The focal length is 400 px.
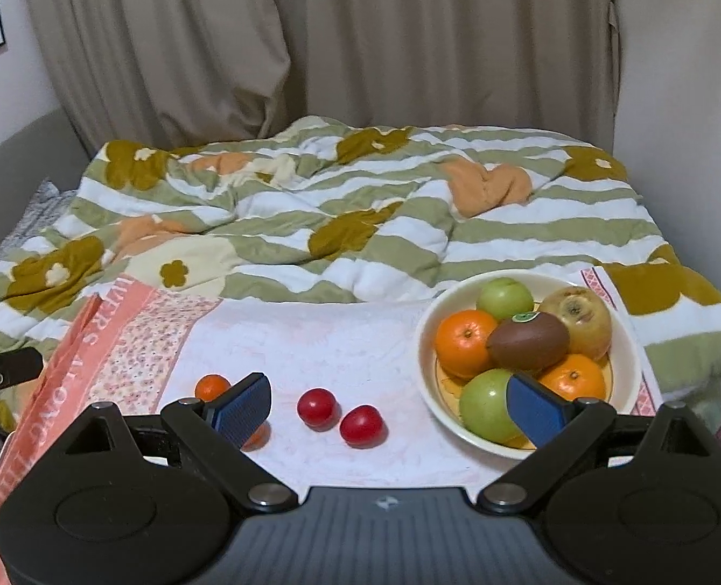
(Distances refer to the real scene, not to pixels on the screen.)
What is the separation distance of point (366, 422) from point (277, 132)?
128.9 centimetres

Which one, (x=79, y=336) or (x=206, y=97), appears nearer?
(x=79, y=336)

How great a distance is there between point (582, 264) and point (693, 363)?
261 millimetres

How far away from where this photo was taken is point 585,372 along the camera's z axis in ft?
0.853

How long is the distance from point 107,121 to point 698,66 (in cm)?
200.4

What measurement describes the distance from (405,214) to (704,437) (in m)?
0.752

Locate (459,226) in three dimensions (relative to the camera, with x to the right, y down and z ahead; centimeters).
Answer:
(20.7, -14.0, 82.4)

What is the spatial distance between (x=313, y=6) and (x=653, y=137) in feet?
3.670

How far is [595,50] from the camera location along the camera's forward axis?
98.0 cm

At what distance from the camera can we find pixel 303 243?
818 millimetres

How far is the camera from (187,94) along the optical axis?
1221 mm

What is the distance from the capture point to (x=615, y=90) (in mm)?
1000

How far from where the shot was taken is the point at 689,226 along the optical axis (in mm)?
747

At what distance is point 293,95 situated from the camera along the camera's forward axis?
129.0 centimetres

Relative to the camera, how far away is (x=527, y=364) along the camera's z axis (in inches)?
10.66

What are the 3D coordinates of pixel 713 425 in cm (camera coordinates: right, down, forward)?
(60.6, 23.9, 46.5)

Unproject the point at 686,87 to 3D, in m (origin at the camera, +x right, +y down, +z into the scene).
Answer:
(0.785, -0.498, 0.635)

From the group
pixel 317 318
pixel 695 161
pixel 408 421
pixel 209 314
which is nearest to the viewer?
pixel 408 421

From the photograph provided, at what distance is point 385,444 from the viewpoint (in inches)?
11.97

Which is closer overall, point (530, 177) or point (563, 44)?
point (530, 177)

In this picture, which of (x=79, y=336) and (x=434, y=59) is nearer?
(x=79, y=336)

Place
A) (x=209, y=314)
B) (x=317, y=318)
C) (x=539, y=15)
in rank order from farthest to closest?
1. (x=539, y=15)
2. (x=209, y=314)
3. (x=317, y=318)

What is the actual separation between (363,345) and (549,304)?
176 mm
